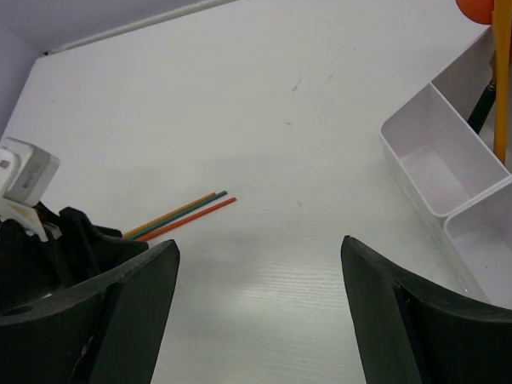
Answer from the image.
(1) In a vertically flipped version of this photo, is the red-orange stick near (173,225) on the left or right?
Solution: left
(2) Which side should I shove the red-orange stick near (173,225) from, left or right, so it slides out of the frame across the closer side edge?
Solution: right
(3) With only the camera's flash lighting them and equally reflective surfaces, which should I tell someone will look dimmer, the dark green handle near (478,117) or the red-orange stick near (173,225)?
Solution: the red-orange stick
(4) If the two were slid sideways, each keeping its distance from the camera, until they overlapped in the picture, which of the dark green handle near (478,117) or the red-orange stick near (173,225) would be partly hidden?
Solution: the red-orange stick
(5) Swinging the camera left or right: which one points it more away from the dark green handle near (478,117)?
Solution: left
